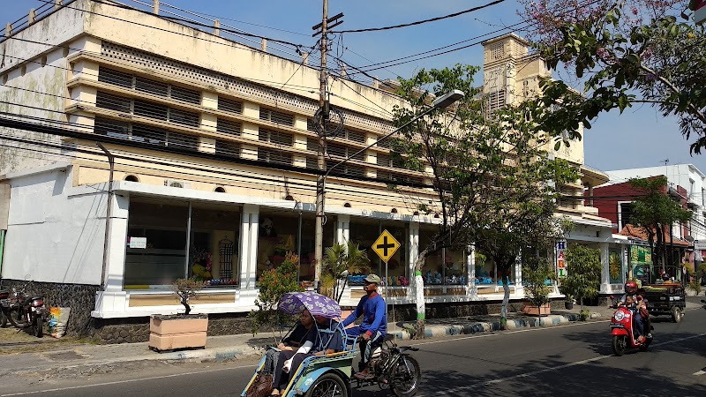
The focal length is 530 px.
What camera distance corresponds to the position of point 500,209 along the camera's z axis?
726 inches

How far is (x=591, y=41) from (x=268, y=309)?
1064 cm

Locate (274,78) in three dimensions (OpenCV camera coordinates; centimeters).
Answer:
(-367, -562, 2500)

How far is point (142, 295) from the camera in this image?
14.5 meters

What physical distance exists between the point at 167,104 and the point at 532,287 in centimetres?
1697

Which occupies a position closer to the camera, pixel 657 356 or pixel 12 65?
pixel 657 356

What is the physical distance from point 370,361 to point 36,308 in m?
10.6

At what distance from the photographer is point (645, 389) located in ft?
30.5

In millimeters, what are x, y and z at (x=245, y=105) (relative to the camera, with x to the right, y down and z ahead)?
(-4805, -4173, 23859)

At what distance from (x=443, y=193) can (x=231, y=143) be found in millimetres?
10141

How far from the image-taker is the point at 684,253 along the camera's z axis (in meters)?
55.7

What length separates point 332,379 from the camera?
677 centimetres

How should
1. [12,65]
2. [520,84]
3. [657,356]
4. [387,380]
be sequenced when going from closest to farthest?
[387,380] → [657,356] → [12,65] → [520,84]

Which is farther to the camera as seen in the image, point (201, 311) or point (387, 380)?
point (201, 311)

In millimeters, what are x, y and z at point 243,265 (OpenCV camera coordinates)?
(-3502, 2152, 16969)

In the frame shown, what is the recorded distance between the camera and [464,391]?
8.85 metres

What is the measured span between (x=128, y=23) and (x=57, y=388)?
15.4 meters

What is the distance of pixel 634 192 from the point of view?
48.7 m

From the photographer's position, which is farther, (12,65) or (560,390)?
(12,65)

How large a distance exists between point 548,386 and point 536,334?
30.0 ft

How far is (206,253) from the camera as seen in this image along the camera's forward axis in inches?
661

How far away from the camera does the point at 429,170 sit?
3145 centimetres

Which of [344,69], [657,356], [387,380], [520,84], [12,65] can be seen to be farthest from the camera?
[520,84]
